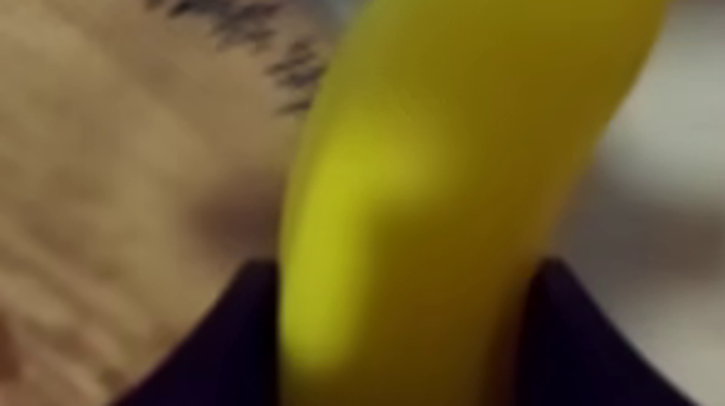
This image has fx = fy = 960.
Guess how far the point at [79, 264] is from the lens. In cm, please.
32.1 centimeters
How far is the wooden board at [55, 143] away from the point at [18, 198], in cm?
2.5 centimeters
Would you say the wooden board at [55, 143] sits under 67 centimeters away from the camera? (Y/N)
Y
distance from the point at [67, 124] to the point at [25, 20], in cm?
4.0 centimeters
Along the viewing direction, how far away is the point at [124, 271], in cm?
31.8 centimeters
Would you say the point at [18, 198] lies more than 40 centimeters from where the camera is? (Y/N)
N
Would you say the point at [305, 62] lies more than 20 centimeters from where the camera is? (Y/N)
Y
Along the viewing direction, how far away is the point at [610, 237], in cm?
29.3 centimeters
